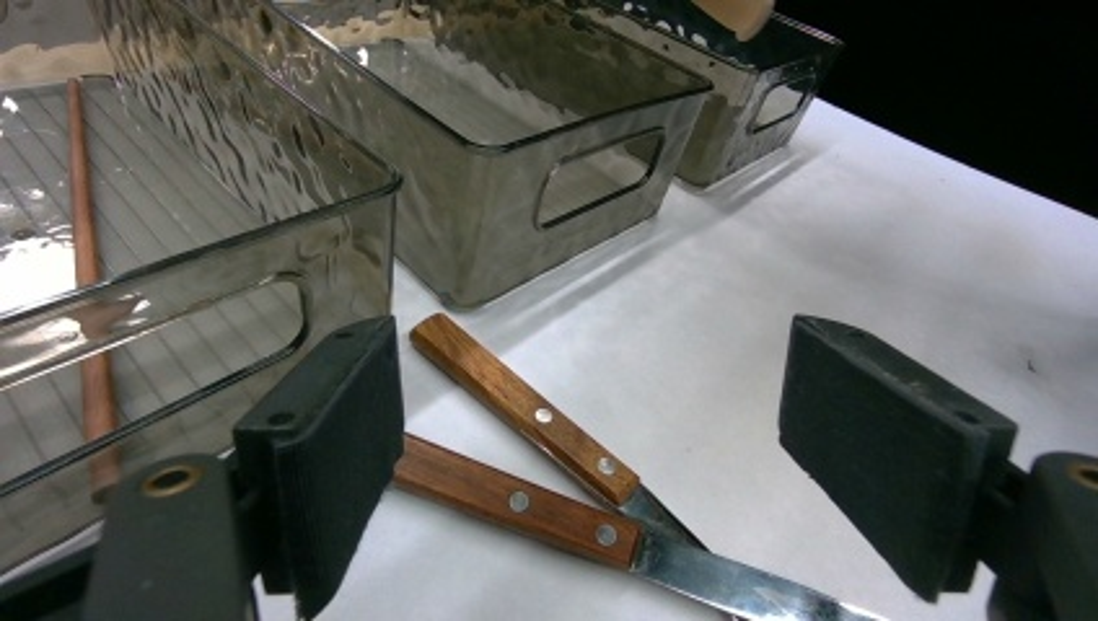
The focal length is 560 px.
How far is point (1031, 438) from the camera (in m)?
0.25
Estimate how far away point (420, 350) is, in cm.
21.0
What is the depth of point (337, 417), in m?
0.07
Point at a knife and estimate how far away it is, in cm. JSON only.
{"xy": [441, 474], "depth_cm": 16.8}
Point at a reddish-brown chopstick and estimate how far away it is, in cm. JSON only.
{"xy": [97, 381], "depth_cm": 16.5}
